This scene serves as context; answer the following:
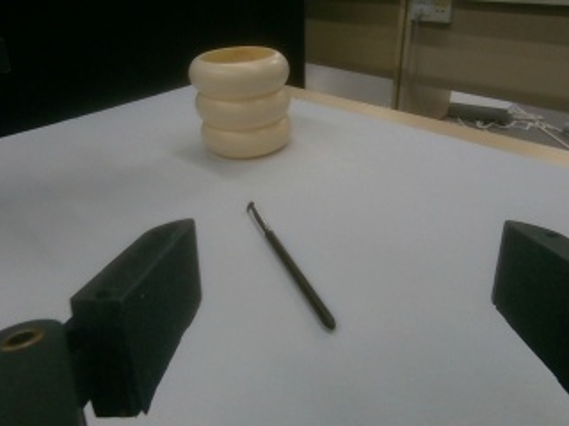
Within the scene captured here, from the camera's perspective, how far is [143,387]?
0.230ft

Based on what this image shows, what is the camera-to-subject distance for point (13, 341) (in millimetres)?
63

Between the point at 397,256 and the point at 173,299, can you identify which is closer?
the point at 173,299

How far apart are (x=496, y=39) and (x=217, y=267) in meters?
1.641

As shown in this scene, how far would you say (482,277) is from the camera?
0.815 feet

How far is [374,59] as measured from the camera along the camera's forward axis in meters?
1.850

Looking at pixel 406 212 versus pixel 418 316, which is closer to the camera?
pixel 418 316

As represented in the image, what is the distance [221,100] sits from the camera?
0.391 meters

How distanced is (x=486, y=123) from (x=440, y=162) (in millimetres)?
2096

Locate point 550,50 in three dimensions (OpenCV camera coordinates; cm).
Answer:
(97.9, -60.1, 134.9)

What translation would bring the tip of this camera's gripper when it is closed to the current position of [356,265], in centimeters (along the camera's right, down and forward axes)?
(3.5, 3.1, 15.9)

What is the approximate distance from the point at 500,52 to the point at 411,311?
1.622m

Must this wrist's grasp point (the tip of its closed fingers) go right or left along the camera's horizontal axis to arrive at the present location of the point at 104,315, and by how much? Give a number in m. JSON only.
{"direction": "left", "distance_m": 0.045}

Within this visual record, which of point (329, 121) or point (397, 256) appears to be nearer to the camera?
point (397, 256)

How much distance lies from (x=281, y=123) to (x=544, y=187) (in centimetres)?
26.6

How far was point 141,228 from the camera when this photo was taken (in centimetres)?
32.9

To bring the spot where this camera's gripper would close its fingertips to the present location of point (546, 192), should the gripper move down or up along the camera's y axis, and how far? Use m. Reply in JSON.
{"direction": "up", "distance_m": 0.025}

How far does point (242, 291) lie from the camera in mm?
258

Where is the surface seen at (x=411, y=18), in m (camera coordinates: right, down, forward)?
(0.554, -0.847, 1.638)

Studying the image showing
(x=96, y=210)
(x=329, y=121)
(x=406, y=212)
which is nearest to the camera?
(x=406, y=212)

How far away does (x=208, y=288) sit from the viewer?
0.263 m

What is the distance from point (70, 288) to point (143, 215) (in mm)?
89

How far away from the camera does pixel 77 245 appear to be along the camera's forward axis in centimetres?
31.5

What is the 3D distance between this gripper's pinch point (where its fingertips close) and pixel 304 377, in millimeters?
121

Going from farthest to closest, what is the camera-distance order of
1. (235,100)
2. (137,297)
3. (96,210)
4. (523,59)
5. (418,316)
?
(523,59) → (235,100) → (96,210) → (418,316) → (137,297)

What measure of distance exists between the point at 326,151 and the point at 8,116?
2.611ft

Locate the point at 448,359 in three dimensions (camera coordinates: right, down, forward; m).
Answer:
(0.088, 0.079, 0.201)
